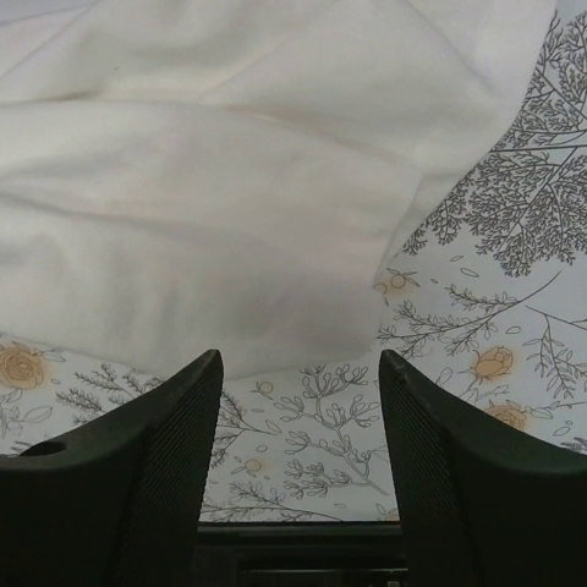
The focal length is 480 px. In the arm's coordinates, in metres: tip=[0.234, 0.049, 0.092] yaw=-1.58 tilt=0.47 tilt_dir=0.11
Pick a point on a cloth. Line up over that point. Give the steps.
Cloth: at (154, 182)
Spot straight below the gripper: (312, 271)
Error right in the image ≈ -0.062 m
Error up in the image ≈ 0.044 m
Image right, in the arm's axes = (cos(yaw), sin(yaw)) = (cos(-1.58), sin(-1.58)) = (-0.009, -1.000)
Image up, in the arm's axes = (-sin(yaw), cos(yaw)) = (1.000, -0.009)
Move = error right × image right + error up × image up = -0.062 × (-0.009, -1.000) + 0.044 × (1.000, -0.009) = (0.045, 0.062) m
Goal = tip + move = (0.234, 0.049) + (0.045, 0.062) = (0.279, 0.111) m
Distance to move = √(0.045² + 0.062²) = 0.077 m
Lined up before the move (within 0.02 m)? 0.077 ≥ 0.02, so no
